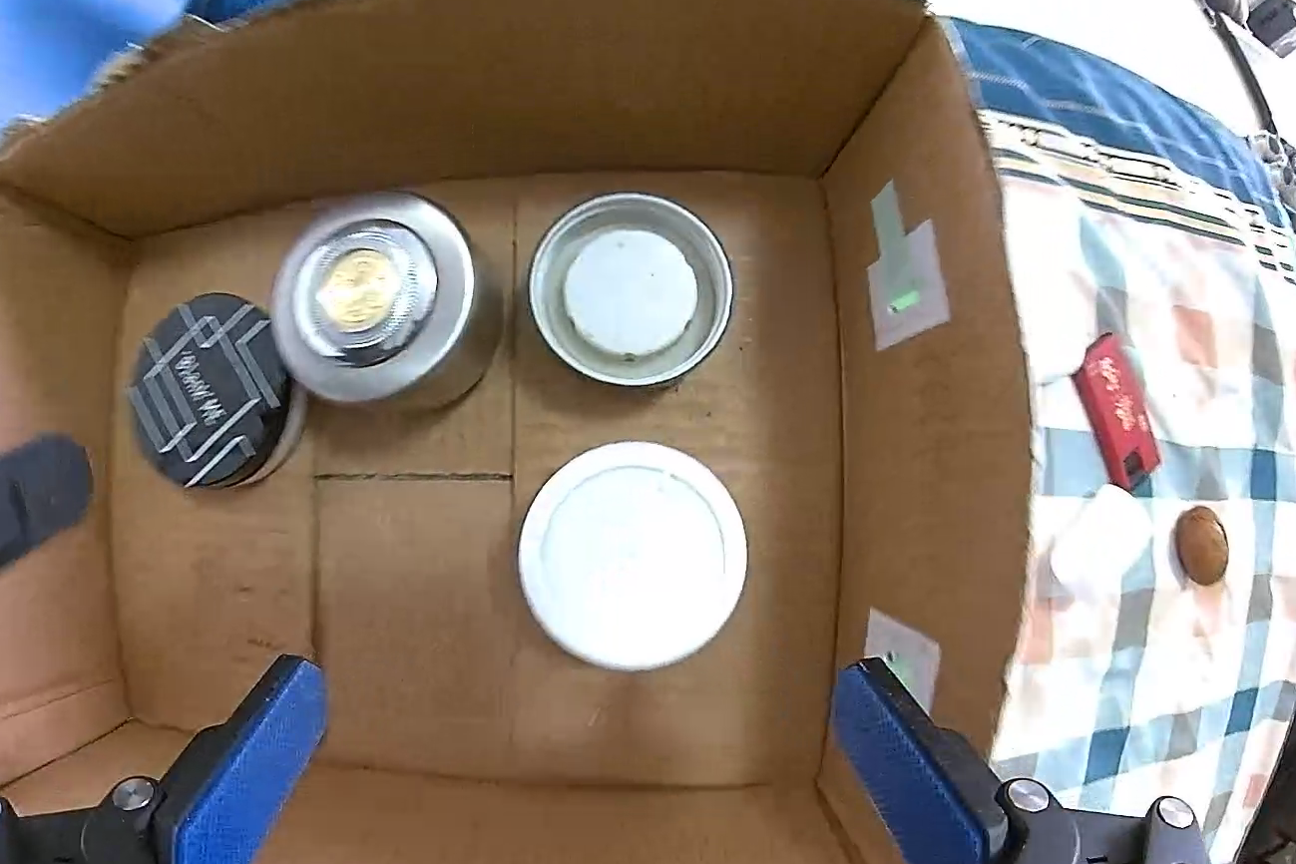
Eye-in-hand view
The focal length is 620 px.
In this photo, the way the white-lidded jar must go, left or right, to reach the silver line-patterned lid is left.
The answer for where the white-lidded jar is vertically in the image relative to the silver metal tin at pixel x=382, y=300 is down.
Toward the grey-rimmed tin at pixel x=631, y=289, the white-lidded jar must move in the image in this vertical direction: up.
the on-screen vertical direction for getting the open brown cardboard box at pixel x=482, y=854 to the white-lidded jar is up
